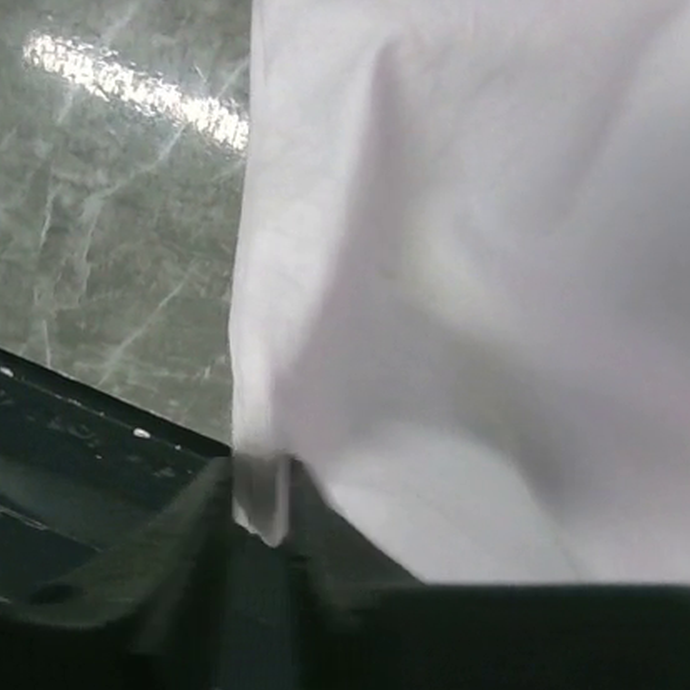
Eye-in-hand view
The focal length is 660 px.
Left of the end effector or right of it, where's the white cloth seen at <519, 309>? right
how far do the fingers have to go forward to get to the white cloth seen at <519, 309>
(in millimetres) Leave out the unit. 47
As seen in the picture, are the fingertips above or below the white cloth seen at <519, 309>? below
